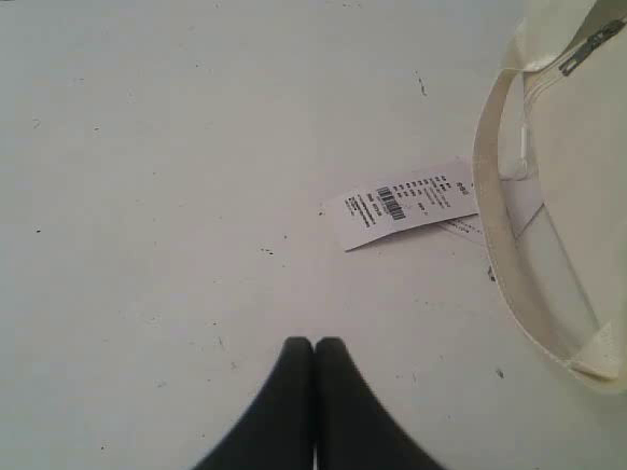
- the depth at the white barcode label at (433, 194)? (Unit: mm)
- 358 millimetres
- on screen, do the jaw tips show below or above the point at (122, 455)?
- above
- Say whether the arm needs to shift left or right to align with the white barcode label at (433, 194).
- right
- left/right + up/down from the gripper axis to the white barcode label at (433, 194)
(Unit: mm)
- right 84 millimetres, down 28 millimetres
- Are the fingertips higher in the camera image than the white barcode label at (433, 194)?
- no
